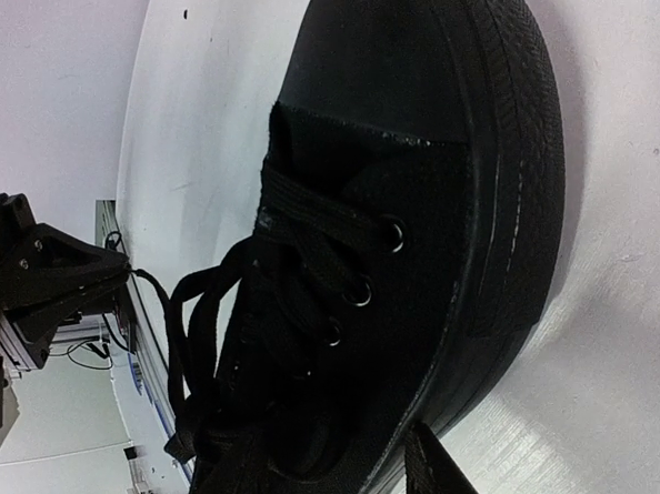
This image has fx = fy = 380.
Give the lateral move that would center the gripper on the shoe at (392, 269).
1.0 centimeters right
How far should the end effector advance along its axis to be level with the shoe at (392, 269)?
roughly 1.0 centimeters
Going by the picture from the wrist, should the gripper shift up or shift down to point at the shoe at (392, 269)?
up
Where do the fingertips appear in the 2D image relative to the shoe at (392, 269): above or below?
below
